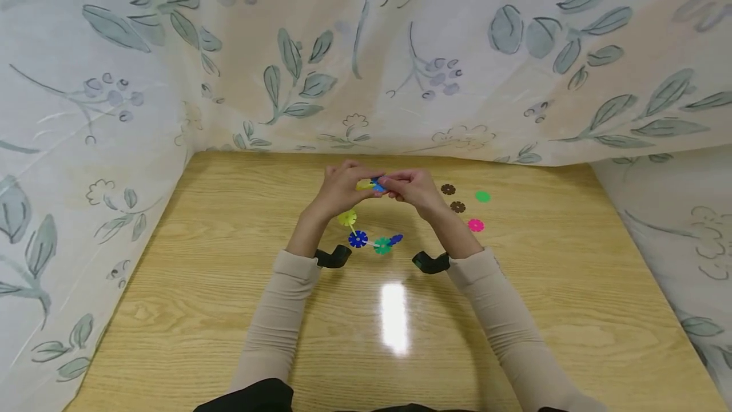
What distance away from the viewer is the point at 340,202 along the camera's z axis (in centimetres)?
39.4

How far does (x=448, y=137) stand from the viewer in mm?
543

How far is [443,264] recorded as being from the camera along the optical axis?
42.6cm

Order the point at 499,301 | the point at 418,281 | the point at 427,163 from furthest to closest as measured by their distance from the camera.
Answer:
the point at 427,163 > the point at 418,281 > the point at 499,301

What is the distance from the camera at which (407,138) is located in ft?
1.796

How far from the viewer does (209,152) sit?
0.698 meters

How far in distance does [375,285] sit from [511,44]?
475mm

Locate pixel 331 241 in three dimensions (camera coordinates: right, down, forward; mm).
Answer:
(-66, 79, 546)

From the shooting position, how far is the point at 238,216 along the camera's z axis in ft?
1.901

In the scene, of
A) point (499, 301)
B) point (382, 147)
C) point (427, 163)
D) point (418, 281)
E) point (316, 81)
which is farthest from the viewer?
point (427, 163)

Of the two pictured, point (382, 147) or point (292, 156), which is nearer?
point (382, 147)

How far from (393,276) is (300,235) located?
22.6cm

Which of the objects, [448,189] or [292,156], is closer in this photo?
[448,189]

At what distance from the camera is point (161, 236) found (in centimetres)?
55.6

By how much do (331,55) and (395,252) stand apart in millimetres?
394

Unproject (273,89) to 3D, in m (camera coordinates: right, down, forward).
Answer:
(-0.163, -0.233, 0.482)

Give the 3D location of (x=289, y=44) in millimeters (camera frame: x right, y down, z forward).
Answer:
(-112, -269, 404)

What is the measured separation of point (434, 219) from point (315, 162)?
402 millimetres

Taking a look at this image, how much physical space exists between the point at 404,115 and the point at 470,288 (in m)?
0.341

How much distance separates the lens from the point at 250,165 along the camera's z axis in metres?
0.672

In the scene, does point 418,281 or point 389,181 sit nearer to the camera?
point 389,181

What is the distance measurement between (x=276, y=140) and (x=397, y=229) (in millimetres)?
341

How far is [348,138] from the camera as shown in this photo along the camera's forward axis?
55.4 cm
